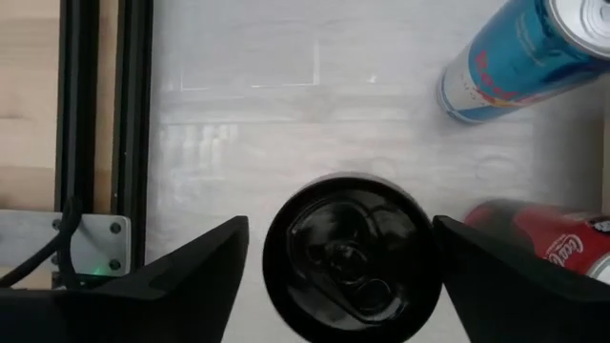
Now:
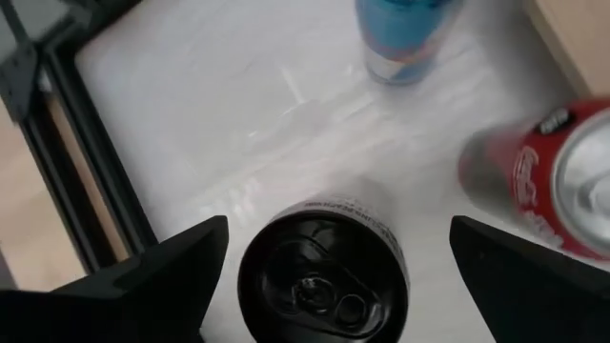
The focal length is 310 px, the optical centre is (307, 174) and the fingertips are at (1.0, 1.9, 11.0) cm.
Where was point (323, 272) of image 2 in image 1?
[365, 247]
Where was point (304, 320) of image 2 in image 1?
[323, 284]
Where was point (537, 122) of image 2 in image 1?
[589, 218]
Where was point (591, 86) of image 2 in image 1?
out of view
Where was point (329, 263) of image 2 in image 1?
[376, 242]
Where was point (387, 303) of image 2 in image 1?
[406, 300]
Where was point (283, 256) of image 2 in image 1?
[332, 214]
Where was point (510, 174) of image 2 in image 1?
[542, 250]
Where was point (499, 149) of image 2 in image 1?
[534, 223]
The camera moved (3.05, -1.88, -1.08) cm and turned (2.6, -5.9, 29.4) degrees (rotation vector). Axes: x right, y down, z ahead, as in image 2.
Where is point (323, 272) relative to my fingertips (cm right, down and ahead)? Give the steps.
Match in image 1: (365, 247)
Lens distortion: small
With the camera's turn undone = (365, 247) rotated by (-2.6, 5.9, -29.4) degrees = (432, 216)
Shift in x = 432 - 323 = 109 px
Pixels from centre = 432 - 307 = 125 px
Depth = (focal length * move right - pixels from centre * move ahead) / shift = (310 * 3.05 - 125 * (-1.08)) / 109 = (945.5 - (-135)) / 109 = 1080.5 / 109 = 9.9 cm
Right of the camera = (x - centre x) * depth / focal length = (323 - 307) * 9.9 / 310 = 0.5 cm
Down from the camera = (y - centre y) * depth / focal length = (272 - 174) * 9.9 / 310 = 3.1 cm
Offset = (right, down, depth) - fingertips = (0.5, 3.1, 9.9) - (1.0, 1.9, 11.0) = (-0.5, 1.2, -1.1) cm
Is that point where the fingertips would close? yes
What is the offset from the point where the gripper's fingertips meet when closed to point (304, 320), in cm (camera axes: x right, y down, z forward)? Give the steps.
Match in image 1: (323, 284)
Lens distortion: small
With the camera's turn undone = (323, 284) rotated by (-2.6, 5.9, -29.4) degrees = (412, 271)
Shift in x = 412 - 304 = 108 px
Pixels from centre = 412 - 307 = 105 px
Depth = (focal length * move right - pixels from centre * move ahead) / shift = (310 * 3.05 - 105 * (-1.08)) / 108 = (945.5 - (-113.4)) / 108 = 1058.9 / 108 = 9.8 cm
Right of the camera = (x - centre x) * depth / focal length = (304 - 307) * 9.8 / 310 = -0.1 cm
Down from the camera = (y - centre y) * depth / focal length = (320 - 174) * 9.8 / 310 = 4.6 cm
Offset = (right, down, depth) - fingertips = (-0.1, 4.6, 9.8) - (1.0, 1.9, 11.0) = (-1.1, 2.7, -1.2) cm
Is that point where the fingertips would close? no
